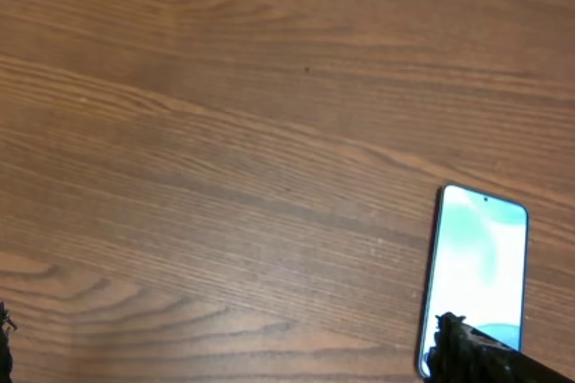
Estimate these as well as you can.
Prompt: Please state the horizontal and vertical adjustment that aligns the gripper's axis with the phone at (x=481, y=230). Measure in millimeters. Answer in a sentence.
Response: The alignment correction needed for the phone at (x=481, y=230) in the tool frame is 210 millimeters right and 123 millimeters down.

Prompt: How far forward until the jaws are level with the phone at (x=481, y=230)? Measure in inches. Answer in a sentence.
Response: To be level with the phone at (x=481, y=230), the gripper must still advance 9.6 inches.

